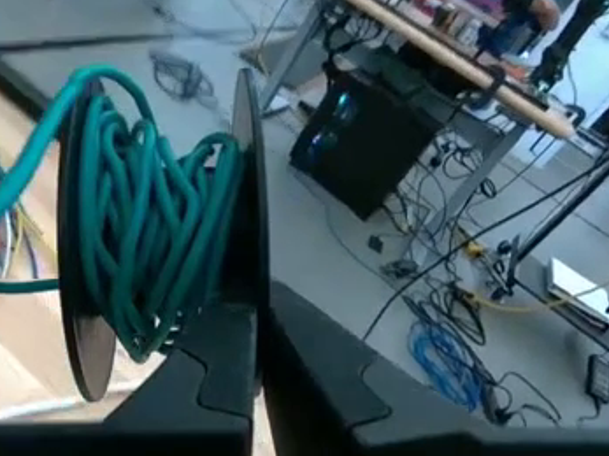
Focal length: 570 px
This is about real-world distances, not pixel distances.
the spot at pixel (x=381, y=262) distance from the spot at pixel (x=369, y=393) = 90.0 inches
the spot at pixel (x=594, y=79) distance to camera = 168.6 inches
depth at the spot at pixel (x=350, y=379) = 2.7 inches
